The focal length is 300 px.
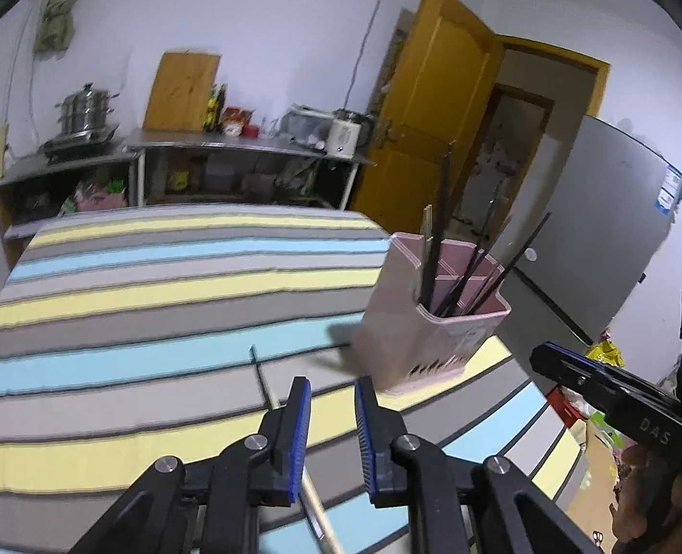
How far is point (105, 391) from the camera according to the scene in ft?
0.639

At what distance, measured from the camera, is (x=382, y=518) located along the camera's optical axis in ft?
0.596

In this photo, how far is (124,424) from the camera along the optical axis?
0.180m

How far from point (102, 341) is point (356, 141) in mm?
1399

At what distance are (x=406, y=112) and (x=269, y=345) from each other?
1.611 m

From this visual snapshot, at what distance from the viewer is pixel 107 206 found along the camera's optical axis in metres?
0.901

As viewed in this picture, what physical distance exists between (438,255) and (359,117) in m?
1.312

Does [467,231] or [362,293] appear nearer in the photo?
[362,293]

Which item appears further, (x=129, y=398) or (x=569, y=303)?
(x=569, y=303)

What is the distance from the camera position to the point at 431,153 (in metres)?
1.754

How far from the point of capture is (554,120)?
6.764 ft

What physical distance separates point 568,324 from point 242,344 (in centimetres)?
117.8

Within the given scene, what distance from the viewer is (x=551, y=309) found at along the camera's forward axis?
38.43 inches

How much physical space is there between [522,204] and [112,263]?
128.91 inches

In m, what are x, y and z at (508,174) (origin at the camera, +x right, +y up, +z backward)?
(2.282, 1.462, -3.449)

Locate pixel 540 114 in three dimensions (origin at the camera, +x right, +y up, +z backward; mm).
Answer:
(2156, 1851, -2327)

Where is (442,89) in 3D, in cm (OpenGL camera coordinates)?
(61.2, 115.8, -146.7)

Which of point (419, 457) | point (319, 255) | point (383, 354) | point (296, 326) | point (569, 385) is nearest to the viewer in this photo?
point (419, 457)

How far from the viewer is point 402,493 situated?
0.059 meters

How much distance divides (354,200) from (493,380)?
146.9 cm

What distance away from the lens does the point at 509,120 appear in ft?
9.357

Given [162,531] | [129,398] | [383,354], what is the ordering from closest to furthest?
[162,531]
[129,398]
[383,354]

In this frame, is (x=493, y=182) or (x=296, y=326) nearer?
(x=296, y=326)
